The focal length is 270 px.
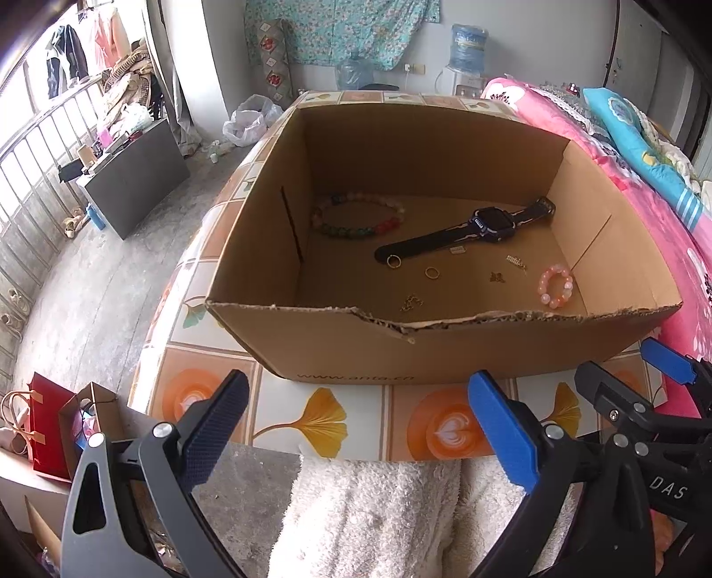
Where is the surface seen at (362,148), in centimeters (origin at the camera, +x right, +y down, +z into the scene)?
(0.7, -16.3, 26.2)

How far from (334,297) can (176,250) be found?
3.429 feet

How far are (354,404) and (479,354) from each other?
97mm

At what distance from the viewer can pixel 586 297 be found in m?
0.219

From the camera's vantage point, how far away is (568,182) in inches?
9.13

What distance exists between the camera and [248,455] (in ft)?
1.868

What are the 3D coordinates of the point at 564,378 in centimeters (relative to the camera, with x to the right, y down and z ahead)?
(18.3, 7.0, 18.2)

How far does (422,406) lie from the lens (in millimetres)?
183

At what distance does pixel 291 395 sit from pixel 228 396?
10.9 cm

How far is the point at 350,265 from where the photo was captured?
0.254m

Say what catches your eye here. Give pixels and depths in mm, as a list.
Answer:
- tiled table [386,413]: 182 mm
- cardboard box [445,351]: 127 mm

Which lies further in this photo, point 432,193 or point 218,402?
point 432,193

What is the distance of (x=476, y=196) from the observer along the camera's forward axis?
301 millimetres

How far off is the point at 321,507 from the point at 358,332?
0.555ft

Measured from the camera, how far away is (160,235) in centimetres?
101.3

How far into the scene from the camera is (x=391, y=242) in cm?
26.7

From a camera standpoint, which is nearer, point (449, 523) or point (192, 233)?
point (449, 523)

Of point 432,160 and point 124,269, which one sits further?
point 124,269
